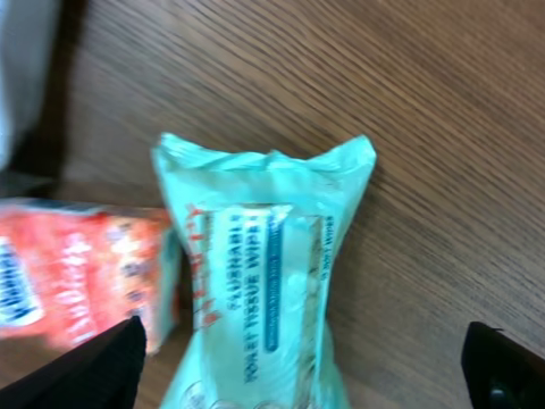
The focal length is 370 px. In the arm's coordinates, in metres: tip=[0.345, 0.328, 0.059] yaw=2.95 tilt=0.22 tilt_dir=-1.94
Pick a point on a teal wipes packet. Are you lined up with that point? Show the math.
Teal wipes packet: at (262, 206)
Spot straight below the gripper: (299, 285)
Error right in the image ≈ -0.013 m
Error up in the image ≈ 0.026 m
Image right, in the arm's axes = (cos(yaw), sin(yaw)) = (cos(2.95), sin(2.95)) = (-0.982, 0.190)
Image up, in the arm's axes = (-sin(yaw), cos(yaw)) = (-0.190, -0.982)
Move = error right × image right + error up × image up = -0.013 × (-0.982, 0.190) + 0.026 × (-0.190, -0.982) = (0.008, -0.028) m
New position = tip + move = (0.345, 0.328) + (0.008, -0.028) = (0.353, 0.300) m
Length of the move = √(0.008² + (-0.028)²) = 0.029 m
Lined up (within 0.02 m)? 0.029 ≥ 0.02, so no
